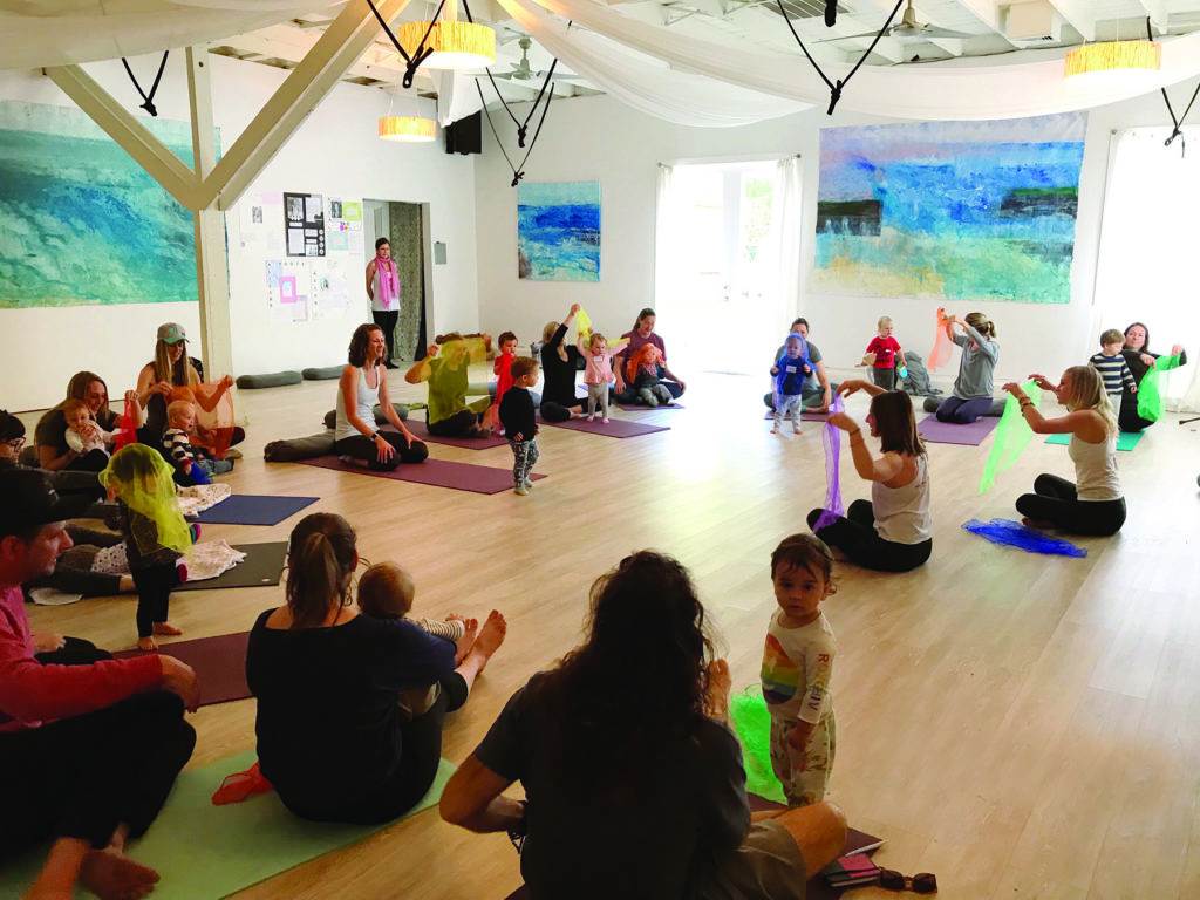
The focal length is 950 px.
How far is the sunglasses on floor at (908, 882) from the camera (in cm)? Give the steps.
Edge pixels: (878, 879), (937, 885)
Actual size ~ 14.0 cm
Size in the image = sqrt((937 - 878)**2 + (885 - 879)**2) = 59 px
Depth = focal length * actual size / size in the image = 950 * 14.0 / 59 = 225.4 cm
